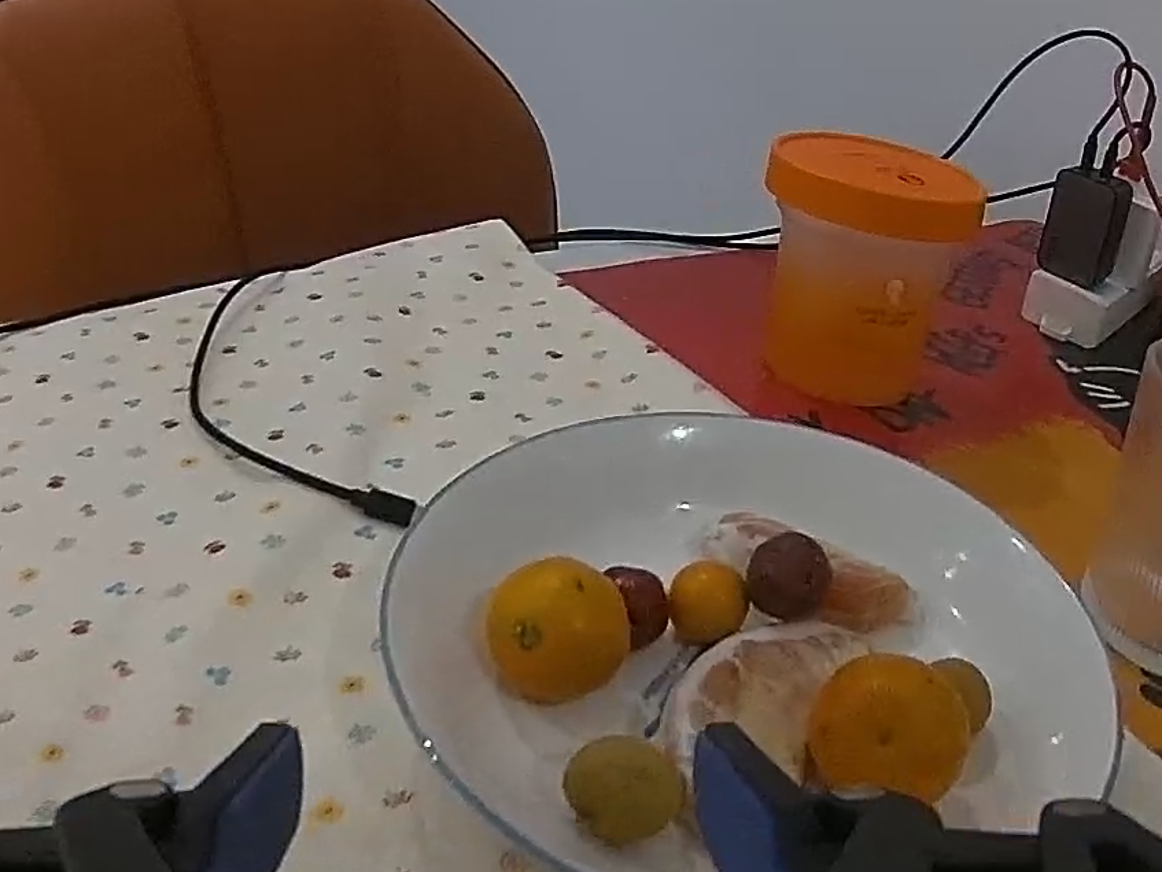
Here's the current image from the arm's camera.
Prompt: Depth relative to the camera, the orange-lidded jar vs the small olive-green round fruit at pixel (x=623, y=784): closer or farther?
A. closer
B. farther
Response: B

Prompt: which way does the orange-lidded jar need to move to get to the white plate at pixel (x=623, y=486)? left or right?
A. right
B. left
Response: B

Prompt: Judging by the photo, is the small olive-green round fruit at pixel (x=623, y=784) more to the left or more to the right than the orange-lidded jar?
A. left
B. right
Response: A

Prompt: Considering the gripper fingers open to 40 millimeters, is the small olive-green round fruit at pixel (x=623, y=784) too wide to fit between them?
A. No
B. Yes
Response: A

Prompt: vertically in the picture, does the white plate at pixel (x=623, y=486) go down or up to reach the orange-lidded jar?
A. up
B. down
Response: A

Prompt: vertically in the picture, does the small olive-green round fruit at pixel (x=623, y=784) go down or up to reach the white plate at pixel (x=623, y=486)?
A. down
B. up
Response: B

